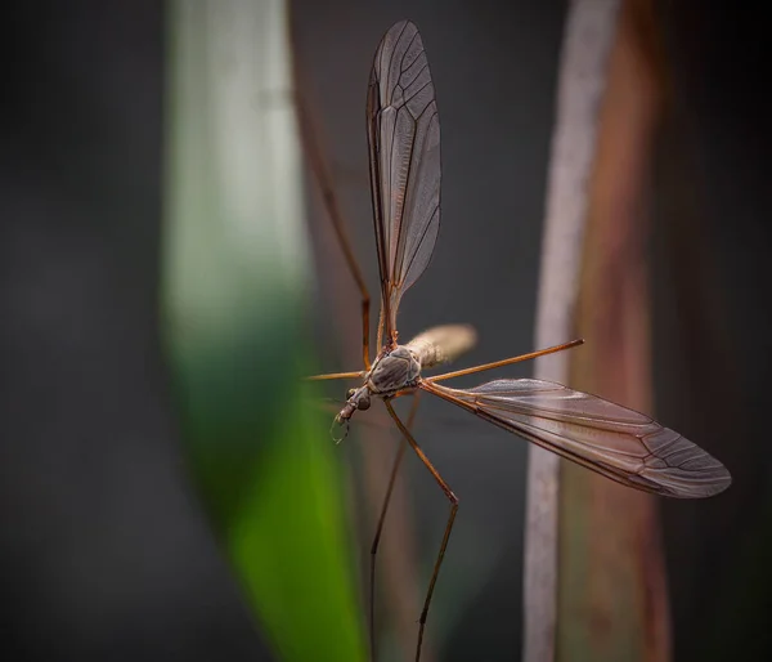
From where the camera stands, is the crane fly or the spot at pixel column 468, row 536 closer?
The crane fly.
At what distance from the camera does the spot at pixel column 260, row 441 appear? A rough figure will do. Say it as you would aloud.
Seven centimetres.
What is the depth value of the spot at pixel column 45, row 138? A rough figure will do. Say it as you would aloud.
Nine centimetres.
Distance of the spot at pixel column 758, row 1 from the lens? A rough figure will do. Say it as you would aloud.
Ten centimetres.
Give the 3D distance separating the spot at pixel column 758, row 1 and the crane fly at column 502, row 397. A rough figure will do. Say it as you would aloud.
Five centimetres.
